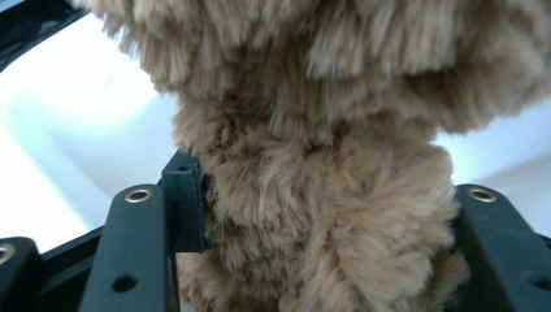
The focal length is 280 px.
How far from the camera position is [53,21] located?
5.473 feet
